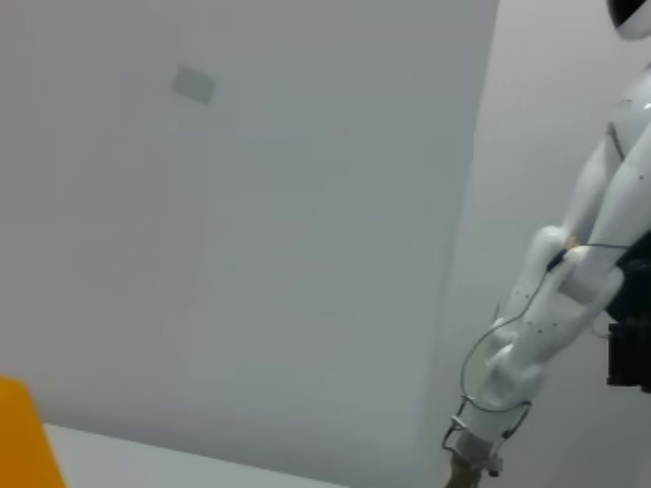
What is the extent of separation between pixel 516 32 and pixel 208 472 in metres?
2.04

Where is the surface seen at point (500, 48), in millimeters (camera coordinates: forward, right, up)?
(2644, 391, 440)

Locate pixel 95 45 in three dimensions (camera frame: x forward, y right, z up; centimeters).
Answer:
(81.6, -16.6, 14.4)

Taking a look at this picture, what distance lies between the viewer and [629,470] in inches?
99.90

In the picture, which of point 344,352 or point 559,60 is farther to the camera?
point 559,60

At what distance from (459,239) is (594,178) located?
57.6 cm

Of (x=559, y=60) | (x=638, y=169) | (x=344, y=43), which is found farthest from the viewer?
(x=559, y=60)

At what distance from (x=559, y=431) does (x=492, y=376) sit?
0.63 meters

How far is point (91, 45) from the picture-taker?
81.7 cm

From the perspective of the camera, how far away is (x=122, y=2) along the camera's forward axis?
813mm

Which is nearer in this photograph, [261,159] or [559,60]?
[261,159]

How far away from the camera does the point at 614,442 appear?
2.54 m

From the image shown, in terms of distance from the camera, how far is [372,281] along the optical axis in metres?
0.82

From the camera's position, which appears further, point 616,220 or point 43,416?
point 616,220

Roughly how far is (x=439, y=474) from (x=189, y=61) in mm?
1633

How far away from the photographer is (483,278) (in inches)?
105.41

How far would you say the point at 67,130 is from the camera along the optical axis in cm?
82.3

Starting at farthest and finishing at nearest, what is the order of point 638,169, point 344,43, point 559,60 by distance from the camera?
point 559,60 → point 638,169 → point 344,43

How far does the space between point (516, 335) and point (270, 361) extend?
1224 mm

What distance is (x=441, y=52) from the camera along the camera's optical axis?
80.6 centimetres

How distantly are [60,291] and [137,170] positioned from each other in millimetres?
109

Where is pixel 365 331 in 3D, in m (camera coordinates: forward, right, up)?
(0.825, 0.029, -0.064)

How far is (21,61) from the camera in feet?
2.69
